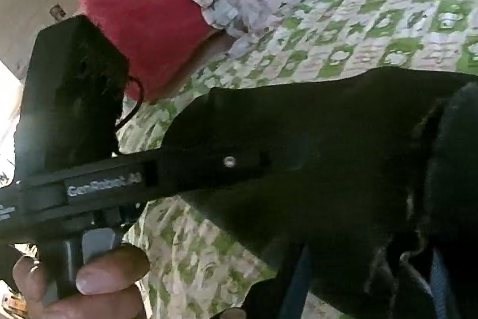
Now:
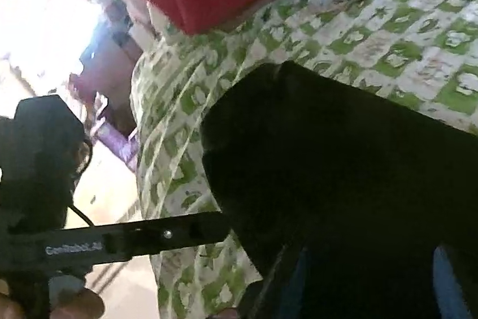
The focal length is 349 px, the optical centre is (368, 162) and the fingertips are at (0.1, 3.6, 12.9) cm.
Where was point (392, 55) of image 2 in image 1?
[288, 64]
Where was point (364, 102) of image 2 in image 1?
[267, 92]
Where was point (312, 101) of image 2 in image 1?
[232, 108]
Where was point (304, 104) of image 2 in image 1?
[226, 108]
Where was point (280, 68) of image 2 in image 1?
[208, 94]
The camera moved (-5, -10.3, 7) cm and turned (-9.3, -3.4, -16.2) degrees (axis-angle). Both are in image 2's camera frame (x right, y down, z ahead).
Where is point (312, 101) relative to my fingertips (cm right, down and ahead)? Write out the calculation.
Same point in image 1: (232, 108)
Lens distortion: too large to triangulate
Depth by eye ≈ 25.9 cm
Right of the camera ≈ -4.3 cm
Down from the camera ≈ -4.6 cm
From the fingertips = (right, down, depth) - fingertips = (-4.3, -4.6, 25.9) - (0.1, 3.6, 12.9) = (-4.4, -8.2, 13.0) cm
Between the fingers? no
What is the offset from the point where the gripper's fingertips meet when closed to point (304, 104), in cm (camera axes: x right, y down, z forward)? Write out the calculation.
Same point in image 1: (226, 108)
Lens distortion: too large to triangulate
Depth by eye ≈ 25.9 cm
Right of the camera ≈ -4.9 cm
Down from the camera ≈ -4.4 cm
From the fingertips = (right, down, depth) - fingertips = (-4.9, -4.4, 25.9) - (0.1, 3.6, 12.9) = (-5.0, -8.0, 13.0) cm
Between the fingers? no
